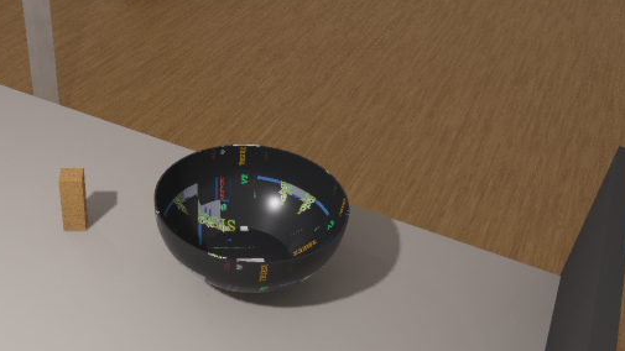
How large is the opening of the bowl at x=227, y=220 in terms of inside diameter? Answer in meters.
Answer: 0.221
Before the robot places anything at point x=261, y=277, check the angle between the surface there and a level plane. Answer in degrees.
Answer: 79
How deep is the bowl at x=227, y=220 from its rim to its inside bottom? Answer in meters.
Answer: 0.092
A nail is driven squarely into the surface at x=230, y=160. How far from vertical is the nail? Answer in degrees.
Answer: 81
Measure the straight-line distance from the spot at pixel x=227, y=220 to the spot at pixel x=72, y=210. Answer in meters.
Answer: 0.195
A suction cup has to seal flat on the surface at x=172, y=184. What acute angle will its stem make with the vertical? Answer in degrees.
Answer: 79
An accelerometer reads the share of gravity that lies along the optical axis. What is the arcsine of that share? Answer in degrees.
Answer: 34
